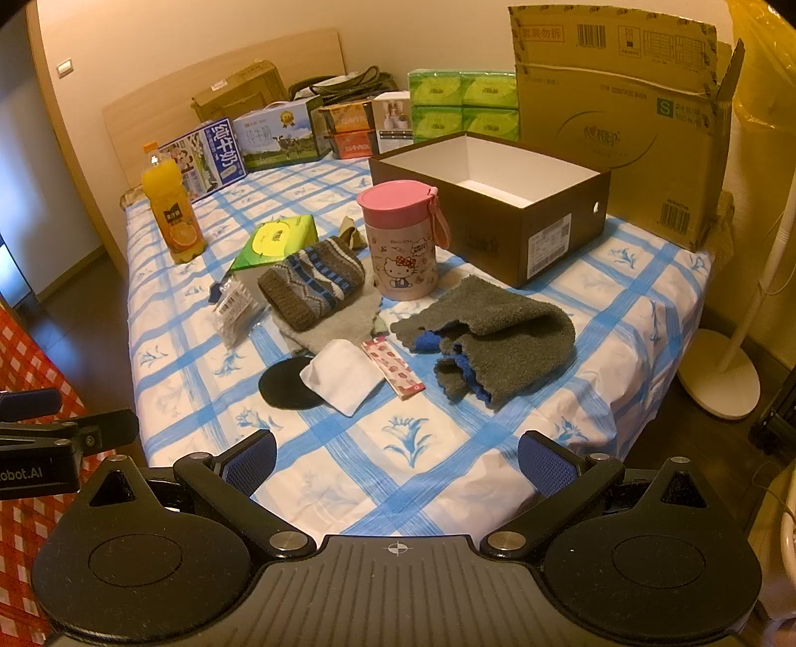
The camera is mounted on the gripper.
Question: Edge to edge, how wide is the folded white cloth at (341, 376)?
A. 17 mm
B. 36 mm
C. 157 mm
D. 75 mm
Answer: D.

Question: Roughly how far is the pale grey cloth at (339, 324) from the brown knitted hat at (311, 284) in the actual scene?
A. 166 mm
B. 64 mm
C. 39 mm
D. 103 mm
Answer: B.

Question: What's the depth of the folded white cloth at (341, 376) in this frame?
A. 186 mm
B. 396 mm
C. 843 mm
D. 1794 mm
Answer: B.

